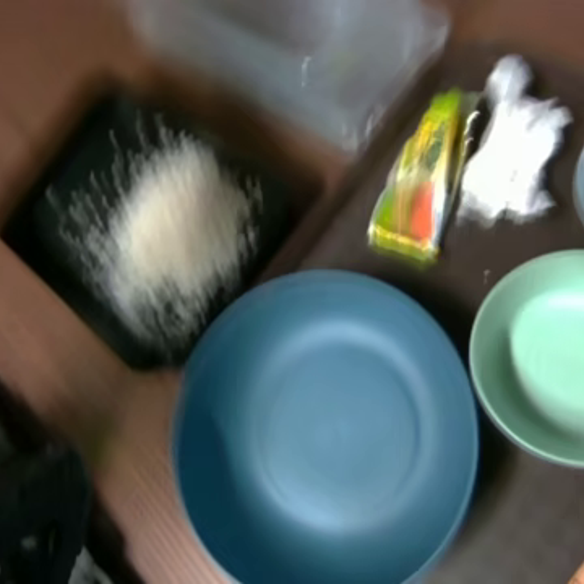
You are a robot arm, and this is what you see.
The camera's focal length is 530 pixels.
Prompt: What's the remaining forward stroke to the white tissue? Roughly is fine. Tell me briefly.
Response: Looking down the gripper's axis, the fingertips are behind the white tissue by 28 centimeters.

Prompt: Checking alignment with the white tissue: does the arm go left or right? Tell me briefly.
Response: The side of the gripper that the white tissue is on is the right.

